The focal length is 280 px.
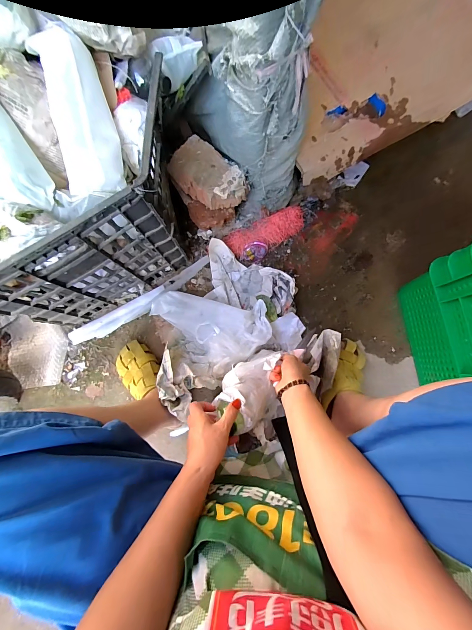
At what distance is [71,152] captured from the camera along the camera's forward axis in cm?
51.1

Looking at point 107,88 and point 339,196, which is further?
point 339,196

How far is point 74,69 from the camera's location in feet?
1.607

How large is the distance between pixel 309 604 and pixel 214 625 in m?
0.085

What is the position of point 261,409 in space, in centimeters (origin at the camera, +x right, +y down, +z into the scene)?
(5.1, 18.5, 55.0)

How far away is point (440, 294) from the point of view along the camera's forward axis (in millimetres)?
565

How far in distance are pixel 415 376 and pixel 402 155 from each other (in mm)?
619

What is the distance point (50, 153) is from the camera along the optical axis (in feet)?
1.767

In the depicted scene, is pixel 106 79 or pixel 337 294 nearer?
pixel 106 79

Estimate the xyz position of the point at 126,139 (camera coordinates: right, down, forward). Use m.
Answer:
(-0.223, -0.355, 0.571)

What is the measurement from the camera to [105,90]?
0.554m

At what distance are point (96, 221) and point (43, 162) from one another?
0.617 ft

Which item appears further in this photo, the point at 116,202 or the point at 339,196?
the point at 339,196

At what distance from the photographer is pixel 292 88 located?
45.8cm

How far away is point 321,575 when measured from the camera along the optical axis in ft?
0.987

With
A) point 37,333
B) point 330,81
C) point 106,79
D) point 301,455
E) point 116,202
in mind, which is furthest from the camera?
point 37,333

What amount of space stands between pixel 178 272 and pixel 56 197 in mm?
342

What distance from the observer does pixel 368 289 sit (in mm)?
760

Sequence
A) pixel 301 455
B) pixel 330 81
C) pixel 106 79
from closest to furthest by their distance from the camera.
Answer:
pixel 301 455
pixel 106 79
pixel 330 81

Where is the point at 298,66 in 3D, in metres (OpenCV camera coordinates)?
(0.097, -0.382, 0.432)

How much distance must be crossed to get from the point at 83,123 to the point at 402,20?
0.824 meters

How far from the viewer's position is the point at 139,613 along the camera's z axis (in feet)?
0.937

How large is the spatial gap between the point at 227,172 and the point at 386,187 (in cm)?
47.2
